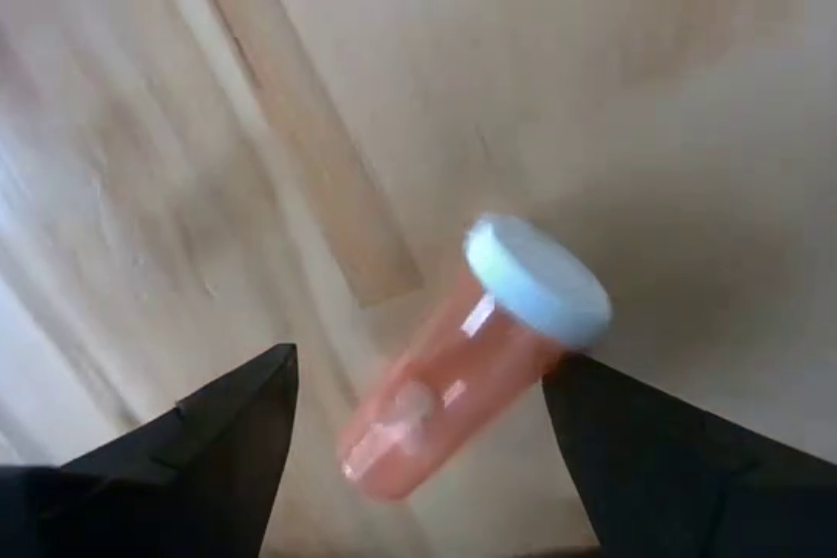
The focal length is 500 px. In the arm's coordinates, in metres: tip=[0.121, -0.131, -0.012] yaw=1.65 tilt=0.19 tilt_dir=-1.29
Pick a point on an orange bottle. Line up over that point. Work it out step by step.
Orange bottle: at (523, 312)
Spot straight below the gripper: (432, 370)
Gap right in the image ≈ 0.017 m
Gap up in the image ≈ 0.020 m
Image right, in the arm's axes = (cos(yaw), sin(yaw)) = (cos(1.65), sin(1.65)) = (-0.079, 0.997)
Image up, in the arm's axes = (-sin(yaw), cos(yaw)) = (-0.997, -0.079)
Move = gap right × image right + gap up × image up = 0.017 × (-0.079, 0.997) + 0.020 × (-0.997, -0.079) = (-0.021, 0.015) m
New position = tip + move = (0.121, -0.131) + (-0.021, 0.015) = (0.100, -0.116) m
Length of the move = √((-0.021)² + 0.015²) = 0.026 m
Lined up to begin with (within 0.02 m)? 0.026 ≥ 0.02, so no
